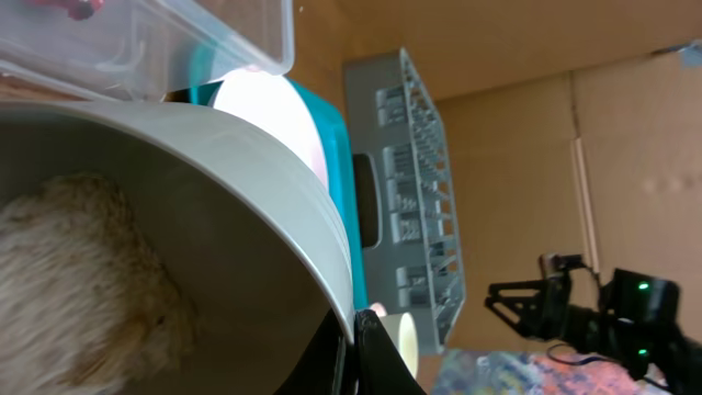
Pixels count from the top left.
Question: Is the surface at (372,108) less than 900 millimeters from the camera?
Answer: Yep.

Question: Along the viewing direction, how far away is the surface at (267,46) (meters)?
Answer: 0.20

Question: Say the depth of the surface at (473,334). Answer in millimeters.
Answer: 1029

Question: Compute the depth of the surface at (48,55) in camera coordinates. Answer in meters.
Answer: 0.17

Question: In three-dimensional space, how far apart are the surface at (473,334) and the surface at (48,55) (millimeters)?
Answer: 1094

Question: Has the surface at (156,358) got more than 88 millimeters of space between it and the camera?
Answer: Yep.

